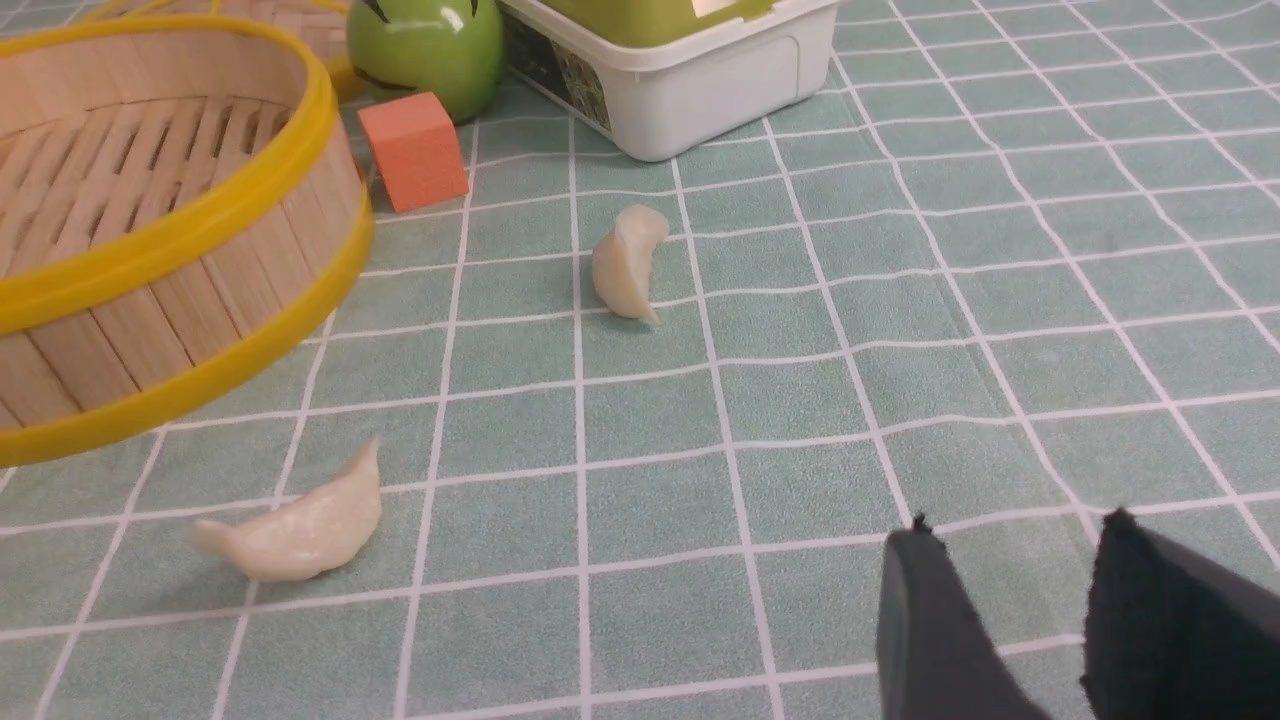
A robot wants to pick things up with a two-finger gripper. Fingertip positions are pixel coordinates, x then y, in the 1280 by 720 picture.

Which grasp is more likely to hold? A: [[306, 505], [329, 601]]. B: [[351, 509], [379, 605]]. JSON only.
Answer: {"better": "A", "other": "finger_hits_object"}

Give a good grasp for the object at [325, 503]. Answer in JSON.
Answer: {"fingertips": [[304, 450], [348, 639]]}

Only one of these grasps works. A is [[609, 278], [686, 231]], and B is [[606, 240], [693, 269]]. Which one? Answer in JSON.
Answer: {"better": "B", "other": "finger_hits_object"}

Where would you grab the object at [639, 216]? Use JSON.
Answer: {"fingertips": [[567, 266], [679, 266]]}

